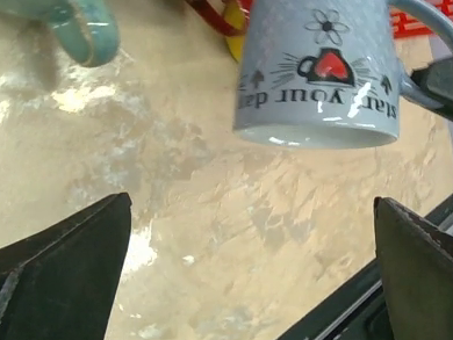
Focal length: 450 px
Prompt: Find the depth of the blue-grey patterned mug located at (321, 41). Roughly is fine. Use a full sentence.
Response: The range from the camera to the blue-grey patterned mug located at (321, 41) is 0.16m.

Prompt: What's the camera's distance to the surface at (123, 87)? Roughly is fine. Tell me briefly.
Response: The camera is separated from the surface at (123, 87) by 0.35m.

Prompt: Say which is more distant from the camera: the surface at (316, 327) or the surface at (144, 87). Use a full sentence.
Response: Of the surface at (316, 327) and the surface at (144, 87), the camera is farther from the surface at (316, 327).

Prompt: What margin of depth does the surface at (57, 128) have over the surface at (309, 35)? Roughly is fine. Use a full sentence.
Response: In this image, the surface at (57, 128) is behind the surface at (309, 35) by roughly 0.16m.

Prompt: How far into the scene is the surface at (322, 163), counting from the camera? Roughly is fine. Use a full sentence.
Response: The surface at (322, 163) has a depth from the camera of 0.49m.

